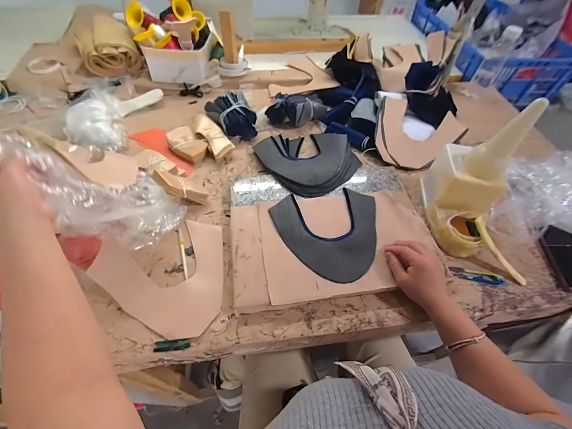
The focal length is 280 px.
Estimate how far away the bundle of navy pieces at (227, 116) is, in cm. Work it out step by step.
Edge pixels: (219, 96), (249, 141)
True size across the view ≈ 14.1 cm
Apparent size = √((249 − 219)² + (141 − 96)²) = 54 px
Depth = focal length × true size / apparent size = 280 × 14.1 / 54 = 73.1 cm
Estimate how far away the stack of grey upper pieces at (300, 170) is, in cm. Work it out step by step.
Edge pixels: (261, 165), (360, 161)
True size across the view ≈ 24.3 cm
Apparent size = √((360 − 261)² + (165 − 161)²) = 99 px
Depth = focal length × true size / apparent size = 280 × 24.3 / 99 = 68.7 cm
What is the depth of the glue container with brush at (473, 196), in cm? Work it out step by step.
Edge pixels: (544, 97), (520, 285)
True size across the view ≈ 35.1 cm
Apparent size = √((544 − 520)² + (285 − 97)²) = 190 px
Depth = focal length × true size / apparent size = 280 × 35.1 / 190 = 51.7 cm
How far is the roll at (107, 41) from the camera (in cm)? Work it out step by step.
Edge pixels: (74, 14), (143, 68)
True size across the view ≈ 27.1 cm
Apparent size = √((143 − 74)² + (68 − 14)²) = 88 px
Depth = focal length × true size / apparent size = 280 × 27.1 / 88 = 86.2 cm
